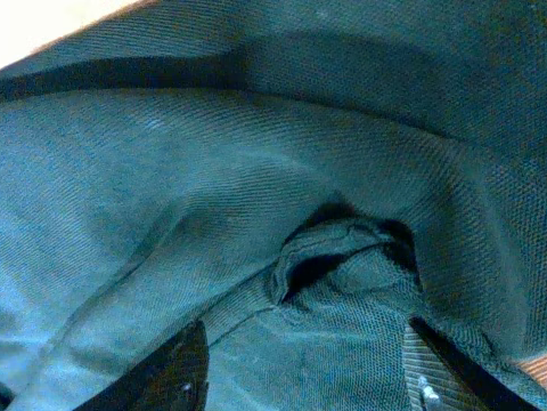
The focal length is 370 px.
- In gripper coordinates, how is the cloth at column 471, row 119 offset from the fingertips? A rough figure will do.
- That's 4 centimeters right, 5 centimeters up and 2 centimeters forward.
